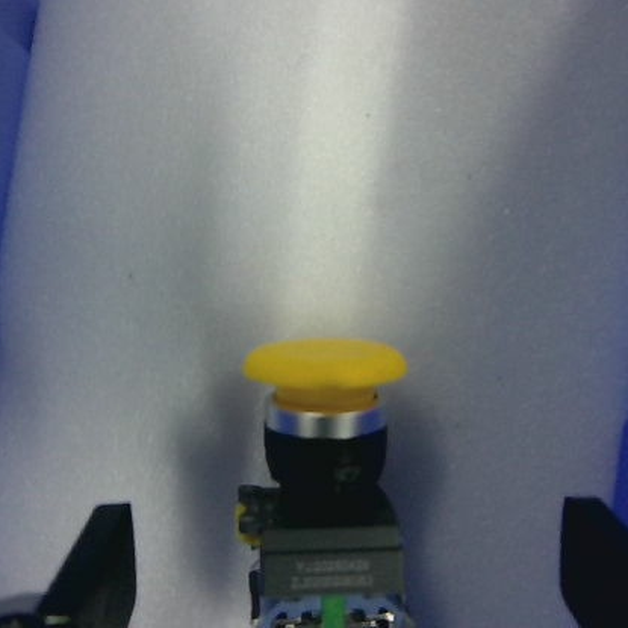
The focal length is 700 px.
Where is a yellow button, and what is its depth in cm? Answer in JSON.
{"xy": [330, 377], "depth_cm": 16.9}
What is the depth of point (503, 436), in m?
0.20
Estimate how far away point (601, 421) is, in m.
0.20
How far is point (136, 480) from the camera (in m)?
0.19
